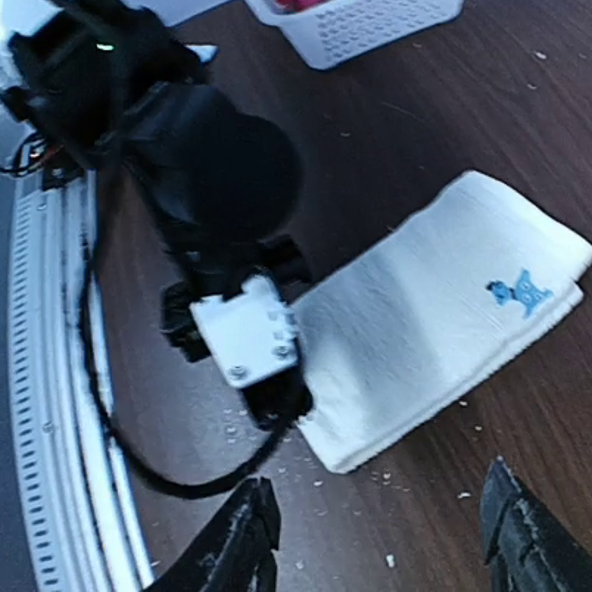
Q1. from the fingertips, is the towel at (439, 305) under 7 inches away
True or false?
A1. false

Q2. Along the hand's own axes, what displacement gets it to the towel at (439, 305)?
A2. right 1.9 inches, then down 4.4 inches, then forward 10.2 inches

